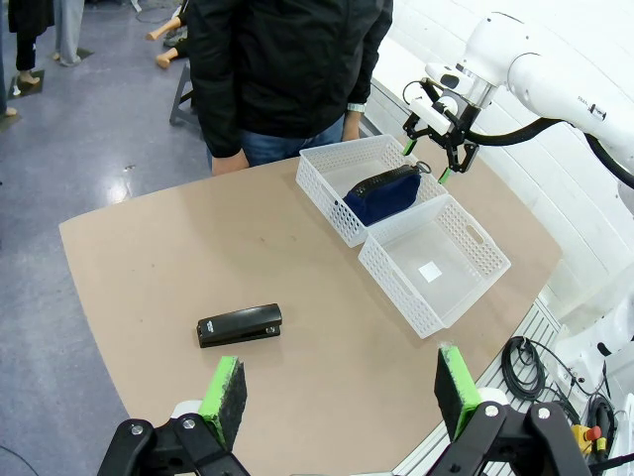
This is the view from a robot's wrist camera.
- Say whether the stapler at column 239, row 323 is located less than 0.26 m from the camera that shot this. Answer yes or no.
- no
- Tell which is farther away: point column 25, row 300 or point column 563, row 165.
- point column 563, row 165
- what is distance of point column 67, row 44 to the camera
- 1.86 m
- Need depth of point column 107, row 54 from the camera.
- 2.25 m
